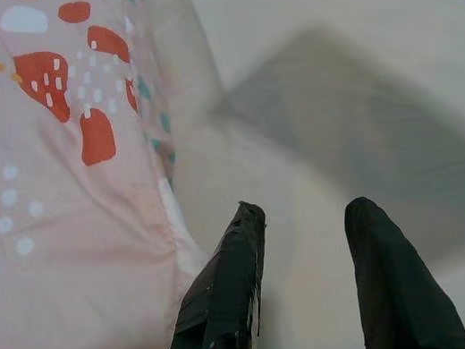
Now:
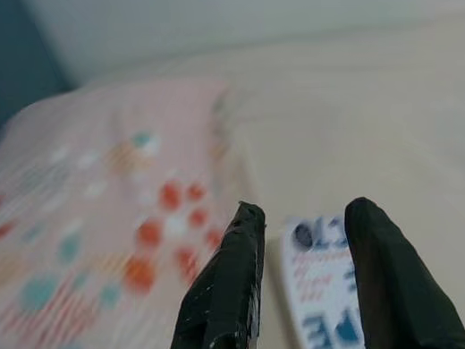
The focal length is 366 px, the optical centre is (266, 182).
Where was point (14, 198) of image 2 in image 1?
out of view
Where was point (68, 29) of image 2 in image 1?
out of view
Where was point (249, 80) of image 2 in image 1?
out of view
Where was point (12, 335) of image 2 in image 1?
out of view
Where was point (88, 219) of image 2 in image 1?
out of view
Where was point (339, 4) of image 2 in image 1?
out of view
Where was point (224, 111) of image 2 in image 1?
out of view
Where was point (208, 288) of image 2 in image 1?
on the gripper
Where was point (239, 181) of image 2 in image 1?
[180, 11]
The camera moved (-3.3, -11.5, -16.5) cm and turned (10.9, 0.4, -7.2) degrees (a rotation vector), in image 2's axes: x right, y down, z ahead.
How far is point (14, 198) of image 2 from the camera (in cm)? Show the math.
Match in image 1: out of view, so can't triangulate
Depth ≈ 38.4 cm
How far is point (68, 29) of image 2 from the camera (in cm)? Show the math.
Match in image 1: out of view, so can't triangulate
Depth ≈ 83.0 cm
